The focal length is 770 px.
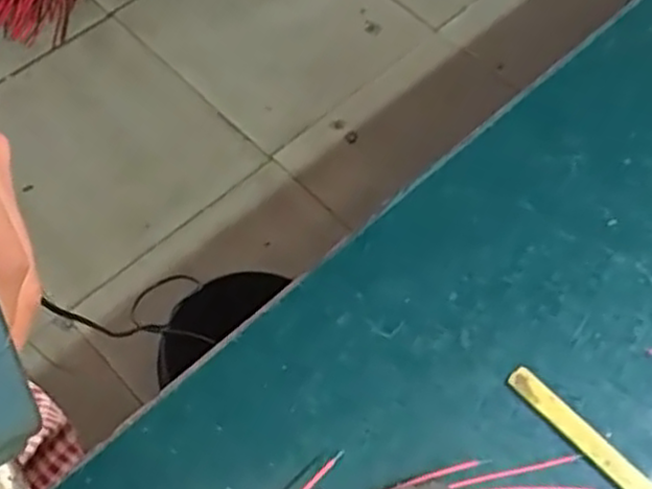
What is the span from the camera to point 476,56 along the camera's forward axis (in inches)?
49.96

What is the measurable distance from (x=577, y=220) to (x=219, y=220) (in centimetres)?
86.4

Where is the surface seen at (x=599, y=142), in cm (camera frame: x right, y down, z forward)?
(11.9, -4.5, 35.7)

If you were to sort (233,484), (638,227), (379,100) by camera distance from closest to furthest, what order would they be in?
1. (233,484)
2. (638,227)
3. (379,100)

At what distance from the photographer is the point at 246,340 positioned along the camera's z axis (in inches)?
11.61

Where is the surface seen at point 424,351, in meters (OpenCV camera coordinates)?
(0.037, 0.041, 0.302)

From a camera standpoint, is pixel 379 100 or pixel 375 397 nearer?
pixel 375 397

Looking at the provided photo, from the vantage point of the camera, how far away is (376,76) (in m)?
1.286

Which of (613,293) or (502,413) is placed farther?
(613,293)

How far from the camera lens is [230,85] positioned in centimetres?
129.2

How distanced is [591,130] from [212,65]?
1.040m

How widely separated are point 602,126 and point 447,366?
138mm

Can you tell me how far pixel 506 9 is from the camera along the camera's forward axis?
1.289 meters

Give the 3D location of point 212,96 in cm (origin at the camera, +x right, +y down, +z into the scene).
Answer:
(-19.1, -24.7, 127.2)

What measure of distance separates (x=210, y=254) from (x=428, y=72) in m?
0.473

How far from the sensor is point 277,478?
0.888ft

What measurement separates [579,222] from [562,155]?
33 mm

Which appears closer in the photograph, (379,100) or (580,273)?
(580,273)

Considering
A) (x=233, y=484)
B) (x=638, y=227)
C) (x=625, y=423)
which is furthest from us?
(x=638, y=227)

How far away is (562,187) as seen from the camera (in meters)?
0.343

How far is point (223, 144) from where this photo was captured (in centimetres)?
121.5

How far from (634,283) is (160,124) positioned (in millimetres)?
1048

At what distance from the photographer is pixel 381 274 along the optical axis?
1.024ft
